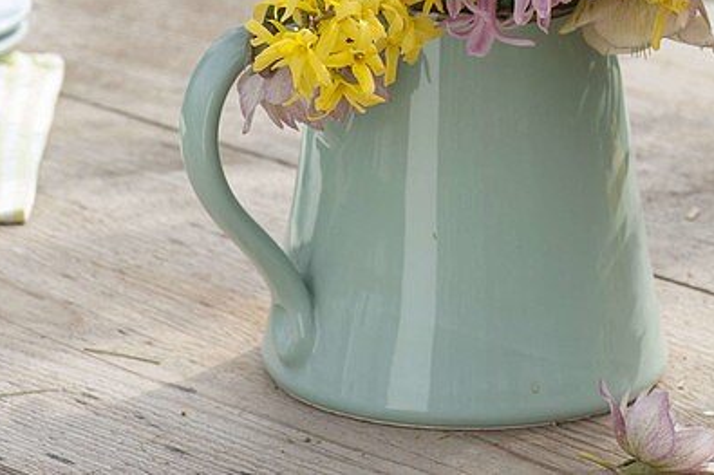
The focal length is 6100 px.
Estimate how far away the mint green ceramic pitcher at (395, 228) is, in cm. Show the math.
Edges: (195, 195), (638, 195)
Physical size ≈ 16.9 cm
Size in pixels = 638 - 195 = 443 px
Distance = focal length · physical size / size in pixels = 6100 · 16.9 / 443 = 232.7 cm
